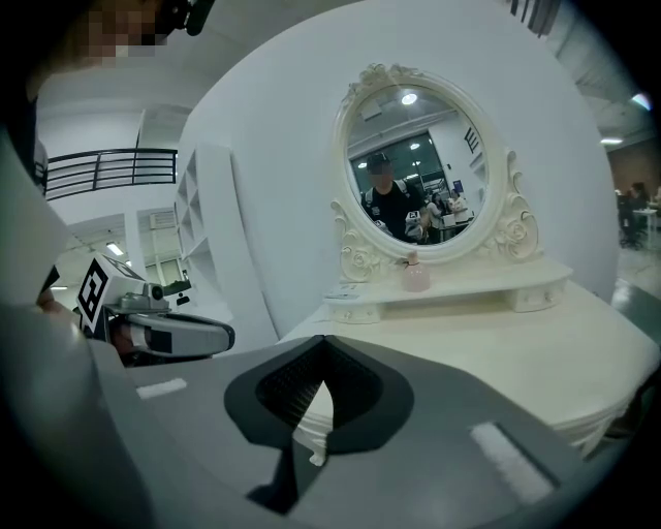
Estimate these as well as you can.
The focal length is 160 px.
<question>Say the depth of the surface at (287, 306). Round it.</question>
<answer>Maybe 0.89 metres.</answer>
<question>Let me know the depth of the surface at (324, 151). Round it.</question>
<answer>Approximately 0.55 metres.</answer>
<question>Please tell me the depth of the surface at (372, 239) as seen from the camera. Round it.</question>
<answer>The camera is 0.50 metres from the surface at (372, 239).</answer>
<question>What distance is the surface at (355, 284) from the camera at? Round it.</question>
<answer>I'd say 0.55 metres.</answer>
<question>How far from the camera would you say the surface at (454, 282) is? Round it.</question>
<answer>Estimated at 0.36 metres.</answer>
<question>Looking at this photo, is the surface at (471, 254) or the surface at (360, 282) farther from where the picture was taken?</question>
<answer>The surface at (360, 282) sits farther back.</answer>
